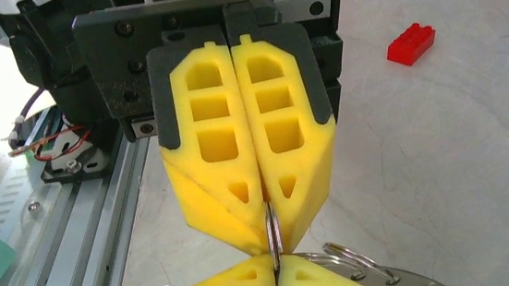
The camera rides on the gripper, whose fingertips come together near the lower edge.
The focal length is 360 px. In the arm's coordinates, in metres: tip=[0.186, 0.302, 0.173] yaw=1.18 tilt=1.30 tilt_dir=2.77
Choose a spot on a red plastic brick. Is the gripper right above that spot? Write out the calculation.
Red plastic brick: pixel (416, 41)
Spot straight below the gripper: (276, 276)
Gap right in the image ≈ 0.161 m
Gap up in the image ≈ 0.356 m
Image right, in the arm's axes = (cos(yaw), sin(yaw)) = (cos(1.18), sin(1.18)) = (0.381, 0.925)
Image up, in the arm's axes = (-sin(yaw), cos(yaw)) = (-0.925, 0.381)
Move = gap right × image right + gap up × image up = 0.161 × (0.381, 0.925) + 0.356 × (-0.925, 0.381) = (-0.268, 0.285) m
New position = tip + move = (0.186, 0.302) + (-0.268, 0.285) = (-0.082, 0.587) m
Distance to move = √((-0.268)² + 0.285²) = 0.391 m
Lined up (within 0.02 m)? 0.391 ≥ 0.02, so no
